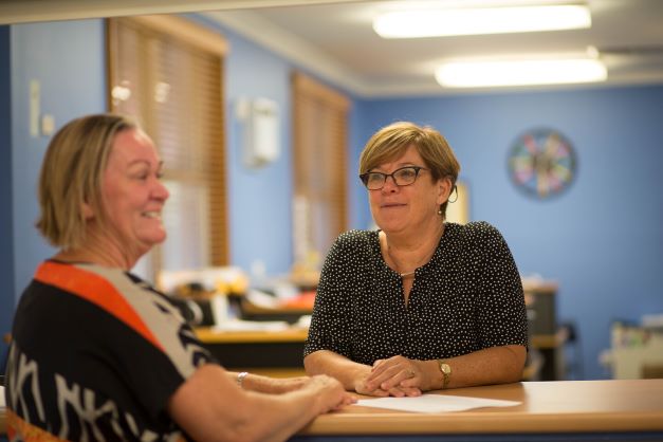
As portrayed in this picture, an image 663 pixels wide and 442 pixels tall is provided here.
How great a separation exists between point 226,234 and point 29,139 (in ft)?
8.95

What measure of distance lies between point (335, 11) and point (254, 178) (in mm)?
1328

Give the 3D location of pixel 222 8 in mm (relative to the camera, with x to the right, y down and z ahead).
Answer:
(-271, -527, 2539)

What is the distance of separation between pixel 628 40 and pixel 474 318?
656cm

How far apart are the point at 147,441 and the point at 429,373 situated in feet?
2.68

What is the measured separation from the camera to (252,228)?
24.3 feet

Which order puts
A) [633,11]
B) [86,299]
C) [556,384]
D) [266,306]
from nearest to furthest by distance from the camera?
[86,299] → [556,384] → [266,306] → [633,11]

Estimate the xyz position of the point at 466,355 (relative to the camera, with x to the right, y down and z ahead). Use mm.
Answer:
(321, 320, 2424)

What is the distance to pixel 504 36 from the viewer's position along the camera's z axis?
826 cm

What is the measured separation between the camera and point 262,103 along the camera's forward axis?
7285 mm

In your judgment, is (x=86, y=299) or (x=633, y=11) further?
(x=633, y=11)

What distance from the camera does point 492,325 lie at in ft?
8.26

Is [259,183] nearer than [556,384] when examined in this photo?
No

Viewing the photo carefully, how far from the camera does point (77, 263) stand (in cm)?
172

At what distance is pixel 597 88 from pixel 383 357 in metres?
8.63

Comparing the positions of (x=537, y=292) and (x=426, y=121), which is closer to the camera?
(x=537, y=292)

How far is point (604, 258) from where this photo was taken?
1047 centimetres

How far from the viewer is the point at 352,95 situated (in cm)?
1077

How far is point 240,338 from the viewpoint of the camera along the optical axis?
5016 millimetres

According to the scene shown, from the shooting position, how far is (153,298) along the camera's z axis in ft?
5.62

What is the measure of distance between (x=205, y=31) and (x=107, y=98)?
5.25 ft

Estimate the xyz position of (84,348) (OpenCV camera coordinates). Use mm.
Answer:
(-402, 207, 1661)

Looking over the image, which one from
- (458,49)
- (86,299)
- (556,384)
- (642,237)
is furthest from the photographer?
(642,237)
